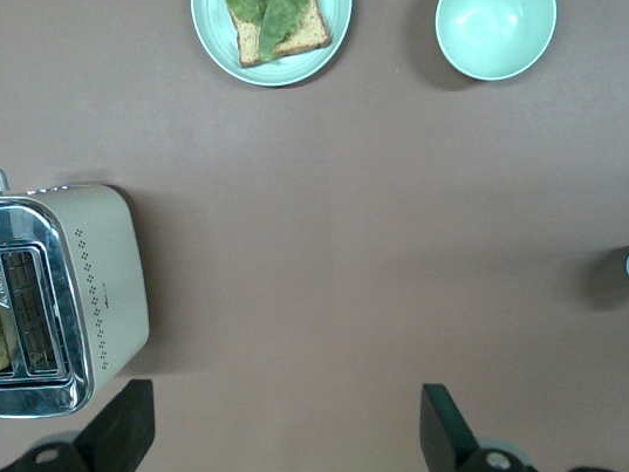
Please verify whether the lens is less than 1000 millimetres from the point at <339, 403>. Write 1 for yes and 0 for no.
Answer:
1
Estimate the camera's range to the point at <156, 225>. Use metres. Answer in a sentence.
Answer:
Measured from the camera, the point at <156, 225> is 0.641 metres away.
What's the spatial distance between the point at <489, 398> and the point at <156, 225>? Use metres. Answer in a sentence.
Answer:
A string stretched from the point at <489, 398> to the point at <156, 225> would measure 0.542 metres.
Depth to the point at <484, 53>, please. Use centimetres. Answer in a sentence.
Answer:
The distance from the camera to the point at <484, 53> is 55.8 centimetres.
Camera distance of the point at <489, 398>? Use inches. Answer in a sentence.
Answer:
The z-distance from the camera to the point at <489, 398> is 26.0 inches.
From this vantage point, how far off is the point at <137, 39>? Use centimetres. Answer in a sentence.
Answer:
In camera coordinates, the point at <137, 39> has a depth of 59.3 centimetres.
